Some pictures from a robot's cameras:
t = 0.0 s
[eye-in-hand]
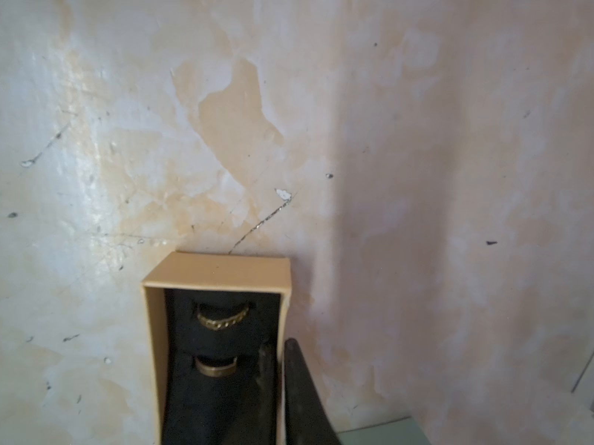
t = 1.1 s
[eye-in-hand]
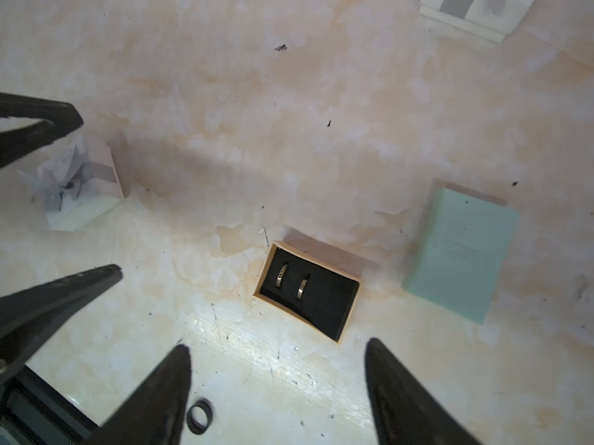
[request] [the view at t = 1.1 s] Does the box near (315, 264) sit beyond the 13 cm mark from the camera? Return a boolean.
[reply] True
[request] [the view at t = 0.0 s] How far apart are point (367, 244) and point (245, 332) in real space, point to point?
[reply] 6.7 cm
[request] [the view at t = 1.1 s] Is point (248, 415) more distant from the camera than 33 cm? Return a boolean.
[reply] False
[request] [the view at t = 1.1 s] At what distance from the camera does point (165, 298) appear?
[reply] 25.1 cm
